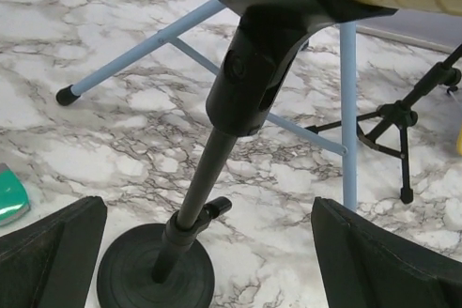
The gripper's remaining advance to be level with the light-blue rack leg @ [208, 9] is 26.1 centimeters.
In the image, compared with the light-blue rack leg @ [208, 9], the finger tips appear lower.
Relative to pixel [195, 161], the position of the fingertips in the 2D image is lower.
